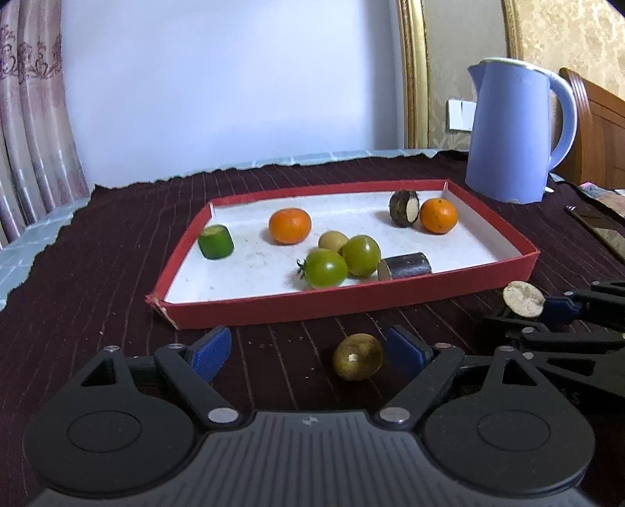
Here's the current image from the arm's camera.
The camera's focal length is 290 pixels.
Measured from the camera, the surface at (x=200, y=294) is 9.6 inches away.
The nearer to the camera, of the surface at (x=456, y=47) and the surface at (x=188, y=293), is the surface at (x=188, y=293).
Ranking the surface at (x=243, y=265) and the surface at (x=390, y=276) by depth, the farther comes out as the surface at (x=243, y=265).
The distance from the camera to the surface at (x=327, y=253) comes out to 8.9 inches.
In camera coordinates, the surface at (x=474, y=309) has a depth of 8.0 inches.
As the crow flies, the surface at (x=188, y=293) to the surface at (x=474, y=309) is 9.4 inches.
